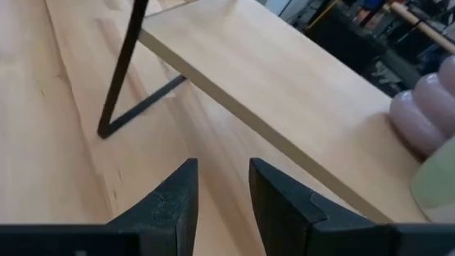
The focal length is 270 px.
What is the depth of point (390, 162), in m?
0.223
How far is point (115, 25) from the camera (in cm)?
43.3
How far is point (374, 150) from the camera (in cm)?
22.5
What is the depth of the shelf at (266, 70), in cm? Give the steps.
Actual size ≈ 24.6 cm
Edge pixels: (181, 4), (409, 182)
Apparent size = √((409 - 181)² + (182 - 4)²) = 289 px
Distance = focal length × actual size / apparent size = 270 × 24.6 / 289 = 23.0 cm
